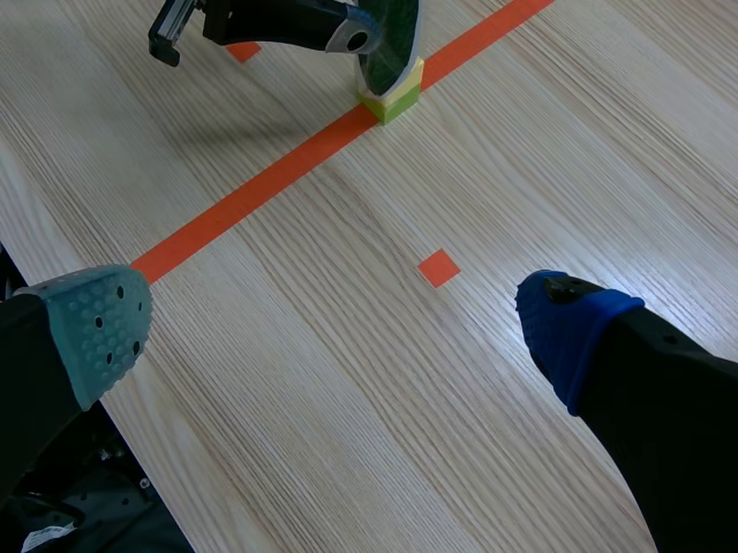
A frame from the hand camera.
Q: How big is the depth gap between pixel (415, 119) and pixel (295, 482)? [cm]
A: It's 6.2 cm deeper.
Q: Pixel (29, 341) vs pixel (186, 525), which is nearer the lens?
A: The closer one is pixel (29, 341).
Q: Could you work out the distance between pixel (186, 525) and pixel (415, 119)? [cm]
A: Straight line: 28.9 cm.
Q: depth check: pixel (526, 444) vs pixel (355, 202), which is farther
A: pixel (355, 202)
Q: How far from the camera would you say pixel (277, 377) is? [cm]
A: Its depth is about 26.8 cm.
